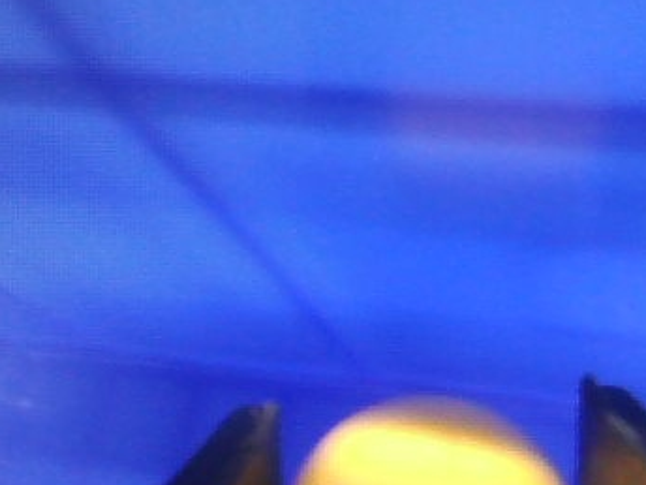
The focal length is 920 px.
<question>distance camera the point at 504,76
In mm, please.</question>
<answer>around 72 millimeters</answer>
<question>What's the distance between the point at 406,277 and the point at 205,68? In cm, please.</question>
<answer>around 5.0 centimeters</answer>
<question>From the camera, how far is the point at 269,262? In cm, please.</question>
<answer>around 12.8 centimeters</answer>
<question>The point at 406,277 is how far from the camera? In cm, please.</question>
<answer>around 12.2 centimeters</answer>
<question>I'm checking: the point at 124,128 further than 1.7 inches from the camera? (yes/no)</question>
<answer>yes</answer>
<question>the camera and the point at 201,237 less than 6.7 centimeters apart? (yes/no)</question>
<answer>no</answer>
